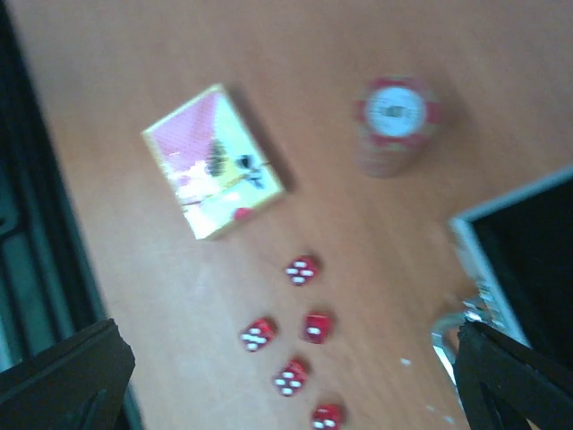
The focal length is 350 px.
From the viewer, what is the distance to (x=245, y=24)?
26.9 centimetres

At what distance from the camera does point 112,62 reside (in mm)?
283

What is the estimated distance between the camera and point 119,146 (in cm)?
27.3

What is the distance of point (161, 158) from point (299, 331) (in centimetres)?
15.3

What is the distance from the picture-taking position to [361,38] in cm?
25.3

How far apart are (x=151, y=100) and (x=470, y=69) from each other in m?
0.235

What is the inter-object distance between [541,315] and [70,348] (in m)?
0.222

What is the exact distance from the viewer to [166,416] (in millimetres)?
245

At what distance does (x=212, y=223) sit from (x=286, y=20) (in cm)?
16.3

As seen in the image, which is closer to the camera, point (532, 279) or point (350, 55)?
point (532, 279)

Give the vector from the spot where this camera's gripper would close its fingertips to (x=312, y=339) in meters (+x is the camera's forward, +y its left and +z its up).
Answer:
(0.127, -0.015, -0.045)

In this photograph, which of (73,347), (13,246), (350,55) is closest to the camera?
(73,347)

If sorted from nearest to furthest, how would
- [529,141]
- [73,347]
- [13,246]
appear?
[73,347] → [529,141] → [13,246]

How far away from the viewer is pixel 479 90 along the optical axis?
0.772 ft

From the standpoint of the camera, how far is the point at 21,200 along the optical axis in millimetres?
281

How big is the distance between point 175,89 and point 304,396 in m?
0.243

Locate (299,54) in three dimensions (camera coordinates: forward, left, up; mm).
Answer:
(259, -9, 119)

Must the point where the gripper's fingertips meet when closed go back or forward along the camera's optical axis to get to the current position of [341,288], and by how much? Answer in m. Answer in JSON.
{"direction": "forward", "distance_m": 0.141}

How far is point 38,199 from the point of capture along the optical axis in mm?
281

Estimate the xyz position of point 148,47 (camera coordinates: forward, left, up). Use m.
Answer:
(0.279, 0.112, 0.134)

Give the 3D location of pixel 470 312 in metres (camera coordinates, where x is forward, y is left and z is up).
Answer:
(0.219, -0.116, -0.062)

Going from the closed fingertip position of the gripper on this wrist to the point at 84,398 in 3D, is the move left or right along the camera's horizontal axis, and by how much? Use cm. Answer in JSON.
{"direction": "left", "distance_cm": 4.4}

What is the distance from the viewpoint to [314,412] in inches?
9.04

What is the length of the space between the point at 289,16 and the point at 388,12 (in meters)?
0.072

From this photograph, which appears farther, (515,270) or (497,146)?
(497,146)

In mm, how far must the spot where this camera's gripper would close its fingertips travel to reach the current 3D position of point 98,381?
47
